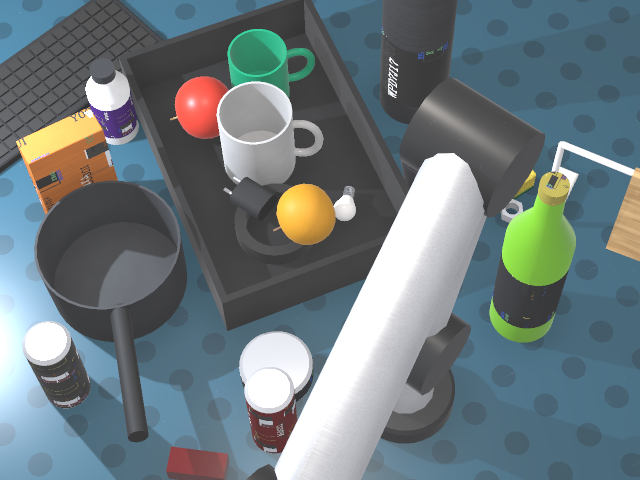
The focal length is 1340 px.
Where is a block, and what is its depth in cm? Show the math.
Location: (197, 464)
Endpoints: (168, 462), (227, 469)
Size in pixels = √((227 - 168)² + (469 - 462)²) = 59 px
Real size ≈ 6.7 cm
Depth = focal length × real size / size in pixels = 1340 × 6.7 / 59 = 152.2 cm
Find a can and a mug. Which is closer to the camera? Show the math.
Can: at (56, 364), depth ≈ 144.8 cm
Mug: at (259, 122), depth ≈ 171.1 cm
Depths: 144.8 < 171.1
Closer: can
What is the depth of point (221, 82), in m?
1.694
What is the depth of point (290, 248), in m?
1.622
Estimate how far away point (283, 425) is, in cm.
145.4
